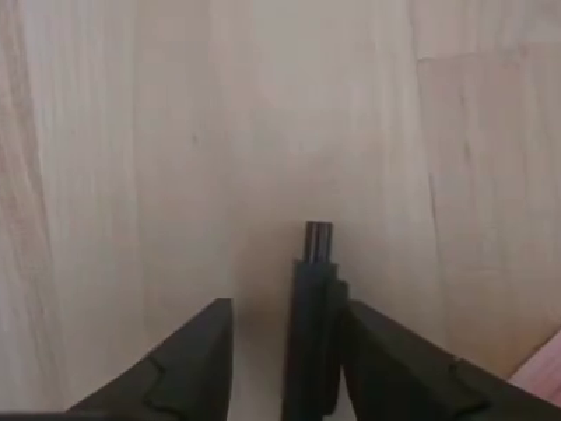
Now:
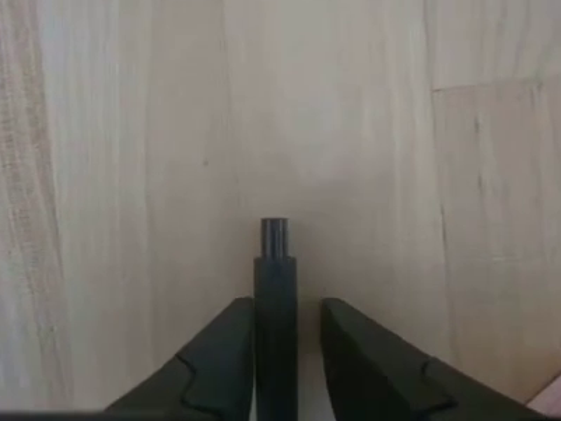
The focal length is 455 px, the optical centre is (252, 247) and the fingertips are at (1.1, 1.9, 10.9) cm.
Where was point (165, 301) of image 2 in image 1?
[158, 286]
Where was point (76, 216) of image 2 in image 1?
[64, 199]
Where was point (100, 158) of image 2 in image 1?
[86, 143]
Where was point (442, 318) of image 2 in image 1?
[431, 291]
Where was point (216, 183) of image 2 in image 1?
[206, 168]
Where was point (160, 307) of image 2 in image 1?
[152, 292]
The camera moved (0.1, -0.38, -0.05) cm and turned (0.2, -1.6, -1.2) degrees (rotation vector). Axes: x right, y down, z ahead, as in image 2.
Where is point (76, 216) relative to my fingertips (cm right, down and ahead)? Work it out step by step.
Match in image 1: (64, 199)
Lens distortion: small
Corrected for the turn = (64, 199) rotated by (-0.2, 1.6, 1.2) degrees = (80, 197)
Disparity in y = 197 - 216 = -19 px
Pixels from centre = 197 - 247 = -50 px
Depth = (focal length * move down - pixels from centre * move ahead) / disparity = (455 * (-0.38) - (-50) * (-0.05)) / (-19) = (-172.9 - 2.5) / (-19) = -175.4 / (-19) = 9.2 cm
Right of the camera = (x - centre x) * depth / focal length = (76 - 252) * 9.2 / 455 = -3.6 cm
Down from the camera = (y - centre y) * depth / focal length = (216 - 247) * 9.2 / 455 = -0.6 cm
Offset = (right, down, depth) - fingertips = (-3.6, -0.6, 9.2) - (1.1, 1.9, 10.9) = (-4.7, -2.5, -1.7) cm
Between the fingers? no
